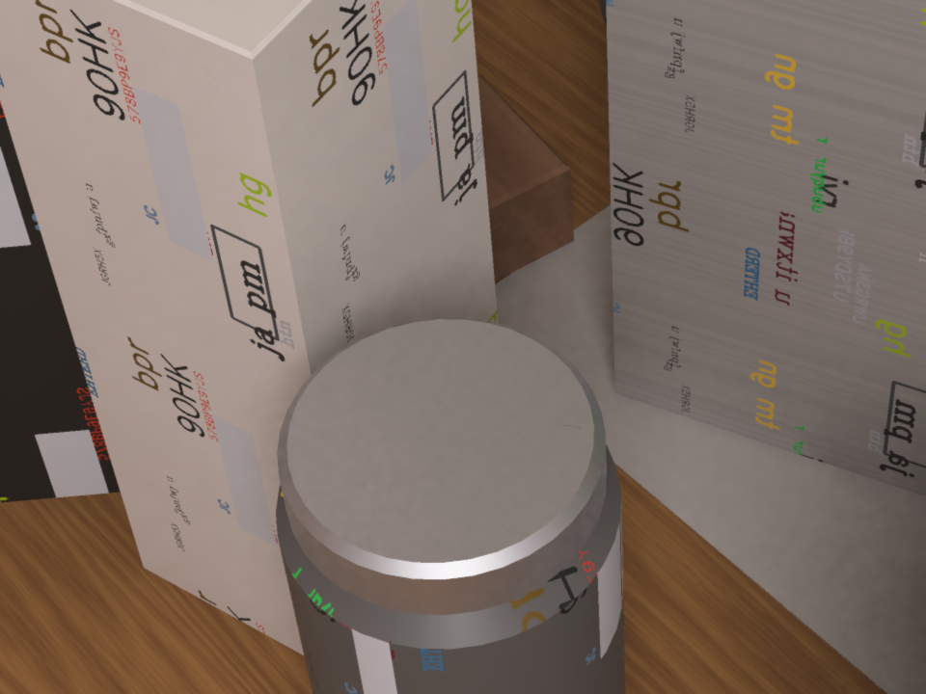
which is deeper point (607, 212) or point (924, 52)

point (607, 212)

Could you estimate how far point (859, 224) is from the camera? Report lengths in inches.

20.0

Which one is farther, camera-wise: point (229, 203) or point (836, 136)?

point (836, 136)

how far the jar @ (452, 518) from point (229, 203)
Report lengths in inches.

3.1

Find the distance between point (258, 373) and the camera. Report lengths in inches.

18.3

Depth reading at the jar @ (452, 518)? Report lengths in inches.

15.4

